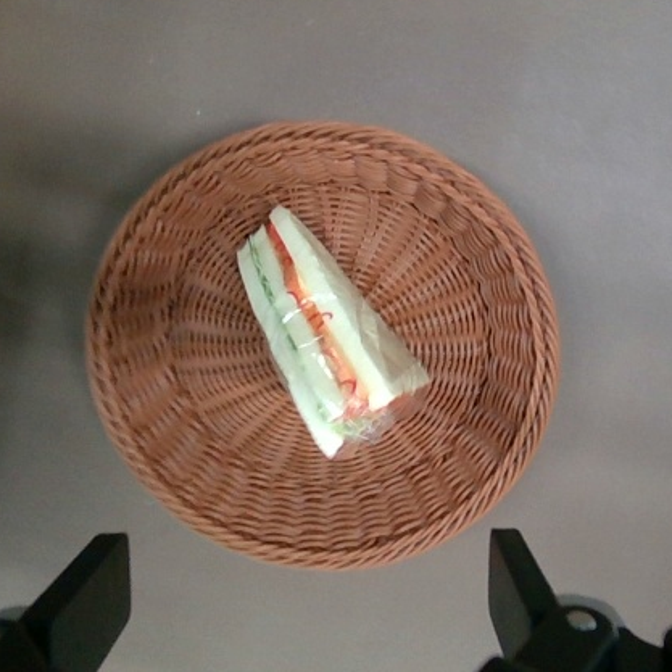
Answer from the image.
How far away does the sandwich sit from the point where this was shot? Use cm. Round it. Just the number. 34
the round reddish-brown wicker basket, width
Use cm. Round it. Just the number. 29
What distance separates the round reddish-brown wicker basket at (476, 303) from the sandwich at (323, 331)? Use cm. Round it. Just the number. 13
